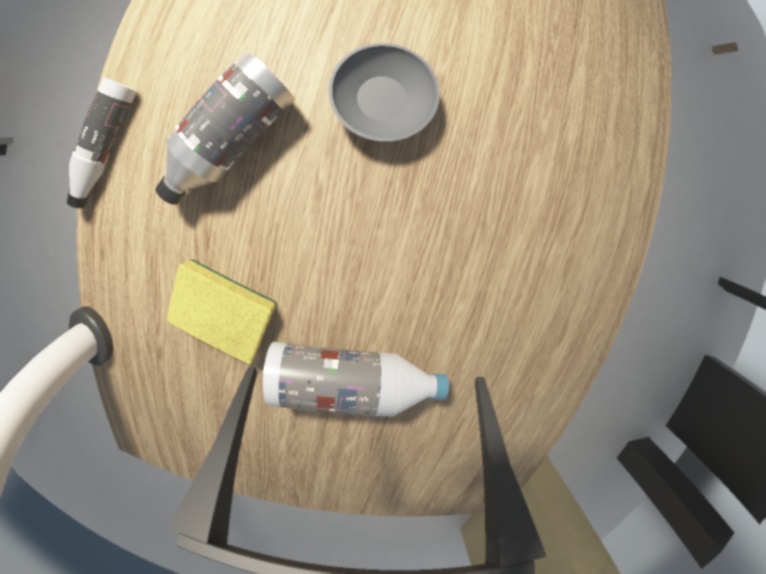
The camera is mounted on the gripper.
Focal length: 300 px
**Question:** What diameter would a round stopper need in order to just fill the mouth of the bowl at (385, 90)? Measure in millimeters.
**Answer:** 93 millimeters

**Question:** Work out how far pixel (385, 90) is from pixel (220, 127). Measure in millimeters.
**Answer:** 158 millimeters

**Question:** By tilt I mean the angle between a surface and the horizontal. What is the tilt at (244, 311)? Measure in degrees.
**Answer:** 0°

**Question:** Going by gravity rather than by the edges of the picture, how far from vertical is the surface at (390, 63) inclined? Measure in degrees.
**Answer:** 44°

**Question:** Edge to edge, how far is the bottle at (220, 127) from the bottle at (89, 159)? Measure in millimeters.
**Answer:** 101 millimeters

